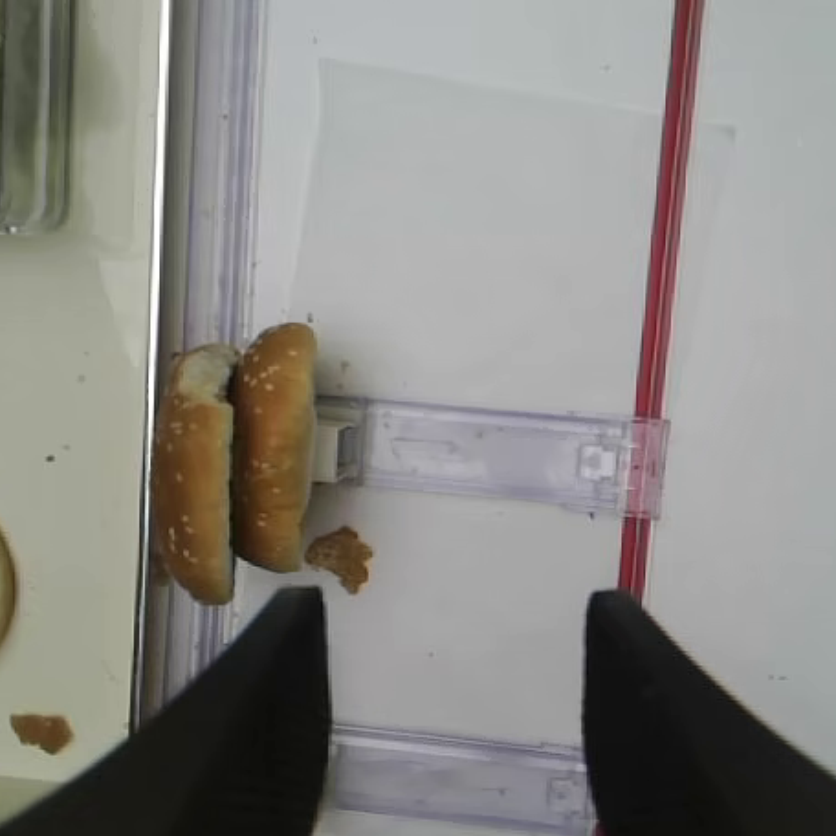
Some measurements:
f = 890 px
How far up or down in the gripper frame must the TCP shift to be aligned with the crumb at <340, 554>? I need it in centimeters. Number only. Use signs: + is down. 10.7
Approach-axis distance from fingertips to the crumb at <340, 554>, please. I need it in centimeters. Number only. 20.8
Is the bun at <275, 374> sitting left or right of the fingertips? left
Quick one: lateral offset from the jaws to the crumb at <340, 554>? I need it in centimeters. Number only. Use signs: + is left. 4.5
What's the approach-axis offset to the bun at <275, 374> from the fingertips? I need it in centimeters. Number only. 16.1
